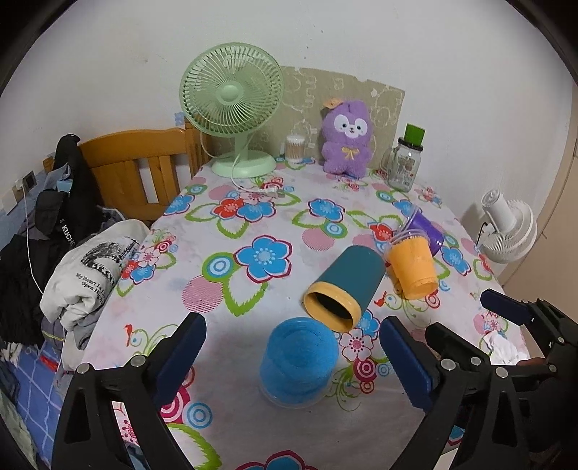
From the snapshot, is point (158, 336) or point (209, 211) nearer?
point (158, 336)

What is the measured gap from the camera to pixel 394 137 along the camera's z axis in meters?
0.572

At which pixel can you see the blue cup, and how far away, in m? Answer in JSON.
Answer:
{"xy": [300, 361], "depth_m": 0.144}

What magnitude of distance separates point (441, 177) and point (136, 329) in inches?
36.53

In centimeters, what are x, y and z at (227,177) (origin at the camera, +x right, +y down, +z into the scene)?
(-15.8, -18.4, 50.9)

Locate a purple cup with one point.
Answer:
[430,231]

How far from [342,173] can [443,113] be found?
0.427 meters

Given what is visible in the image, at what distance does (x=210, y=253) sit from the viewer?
32.1 cm

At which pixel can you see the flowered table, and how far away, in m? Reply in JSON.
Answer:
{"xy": [253, 434], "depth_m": 0.154}

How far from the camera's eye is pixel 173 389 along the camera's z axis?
0.227 feet

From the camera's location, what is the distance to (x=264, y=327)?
9.57 inches

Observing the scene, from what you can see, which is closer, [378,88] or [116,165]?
[378,88]

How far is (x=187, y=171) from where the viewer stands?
0.658 metres

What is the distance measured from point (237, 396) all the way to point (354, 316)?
14.4cm

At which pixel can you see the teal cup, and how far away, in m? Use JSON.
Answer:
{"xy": [345, 285], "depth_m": 0.224}

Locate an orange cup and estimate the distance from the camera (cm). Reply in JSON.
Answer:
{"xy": [413, 265], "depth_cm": 26.4}

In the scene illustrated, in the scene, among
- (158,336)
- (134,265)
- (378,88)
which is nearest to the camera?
(158,336)

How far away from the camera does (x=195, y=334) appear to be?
0.098 metres

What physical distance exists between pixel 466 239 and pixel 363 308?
0.414 m

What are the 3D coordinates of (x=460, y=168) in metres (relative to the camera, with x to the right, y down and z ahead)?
(0.628, -0.311, 0.603)

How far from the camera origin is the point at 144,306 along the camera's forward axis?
240 millimetres

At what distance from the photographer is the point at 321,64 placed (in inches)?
17.29
